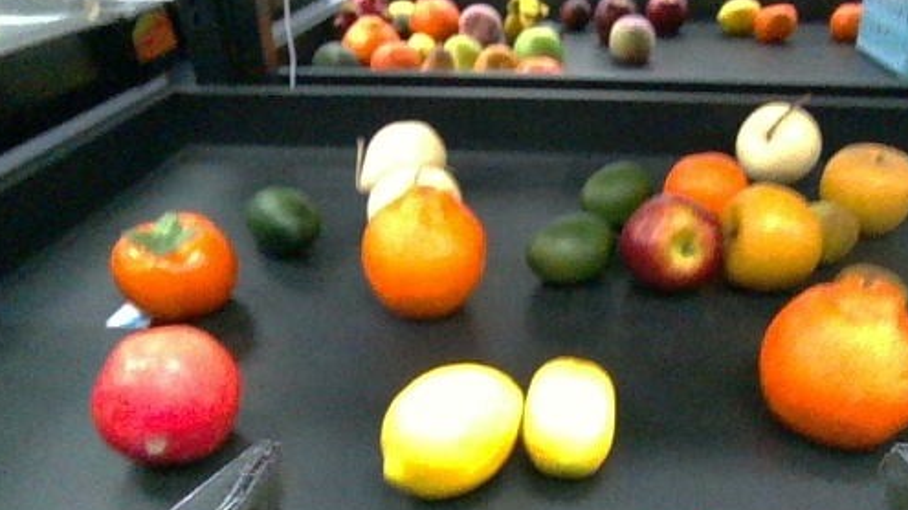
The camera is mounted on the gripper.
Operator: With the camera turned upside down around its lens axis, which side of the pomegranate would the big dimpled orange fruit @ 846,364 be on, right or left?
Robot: left
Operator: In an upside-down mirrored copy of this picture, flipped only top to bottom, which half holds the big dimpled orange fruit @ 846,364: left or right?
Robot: right
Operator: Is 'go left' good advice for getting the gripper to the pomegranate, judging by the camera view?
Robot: yes
